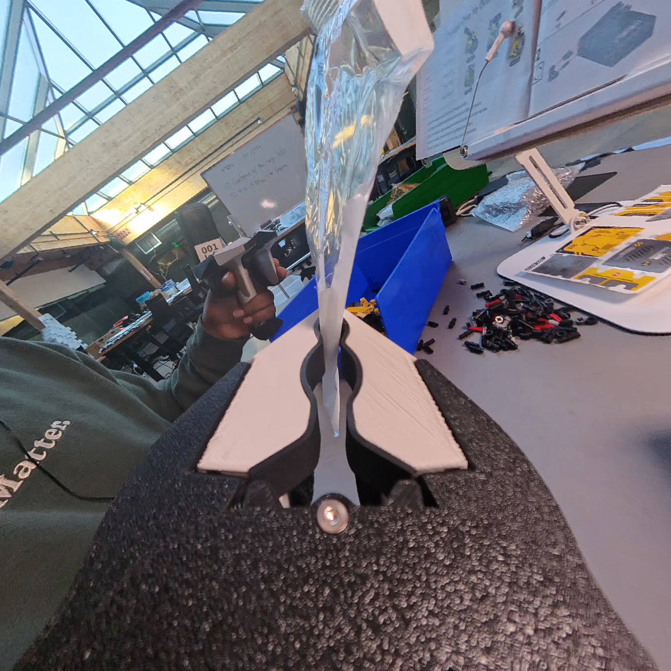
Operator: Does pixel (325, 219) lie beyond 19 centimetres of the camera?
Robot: nope
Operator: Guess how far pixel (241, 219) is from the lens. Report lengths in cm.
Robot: Looks like 245.7 centimetres.
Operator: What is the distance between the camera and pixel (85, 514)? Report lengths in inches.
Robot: I'd say 9.0 inches.
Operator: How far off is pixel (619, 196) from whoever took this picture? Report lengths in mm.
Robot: Roughly 373 millimetres.
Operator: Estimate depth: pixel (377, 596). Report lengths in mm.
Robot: I'd say 43 millimetres.
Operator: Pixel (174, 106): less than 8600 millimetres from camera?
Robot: yep
